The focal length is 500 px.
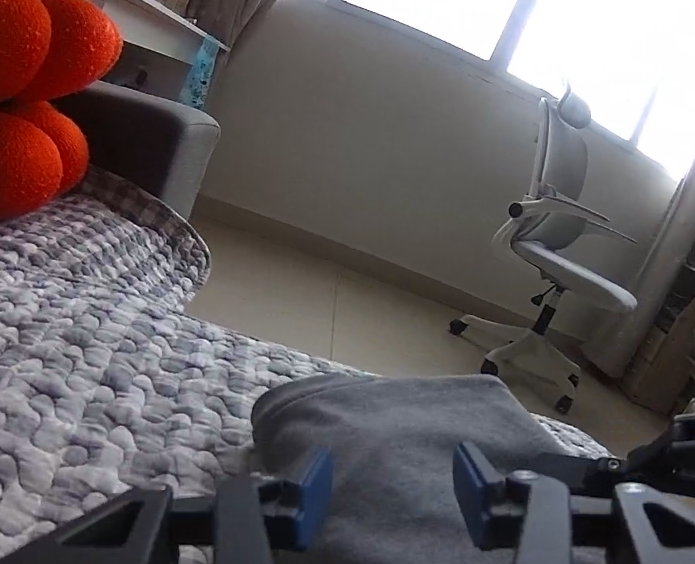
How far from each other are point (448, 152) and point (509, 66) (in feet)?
1.652

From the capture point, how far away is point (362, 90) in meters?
2.039

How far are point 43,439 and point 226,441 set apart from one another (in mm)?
102

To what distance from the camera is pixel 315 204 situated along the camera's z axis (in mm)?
2175

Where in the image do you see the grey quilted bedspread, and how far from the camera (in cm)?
(33,349), 24.7 cm

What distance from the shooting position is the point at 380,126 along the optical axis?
2.082 m

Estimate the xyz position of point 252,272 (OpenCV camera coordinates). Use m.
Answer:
(-0.339, -0.039, 1.761)

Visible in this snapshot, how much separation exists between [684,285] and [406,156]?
1.453 metres

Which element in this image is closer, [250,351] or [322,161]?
[250,351]

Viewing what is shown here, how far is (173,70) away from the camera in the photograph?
1.629m

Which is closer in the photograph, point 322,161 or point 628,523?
point 628,523

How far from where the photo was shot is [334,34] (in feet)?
6.444

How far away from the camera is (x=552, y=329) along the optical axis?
7.654ft

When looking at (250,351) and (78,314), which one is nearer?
(78,314)

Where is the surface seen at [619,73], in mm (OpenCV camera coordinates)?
(1261, -1043, 1989)

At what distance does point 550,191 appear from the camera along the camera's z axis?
1.625m

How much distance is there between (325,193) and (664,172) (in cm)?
164.3

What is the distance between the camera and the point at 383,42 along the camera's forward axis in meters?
1.980
